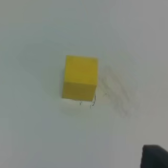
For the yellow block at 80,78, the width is four centimetres.
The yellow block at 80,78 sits thirty-seven centimetres from the camera.
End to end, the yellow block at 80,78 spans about six centimetres.
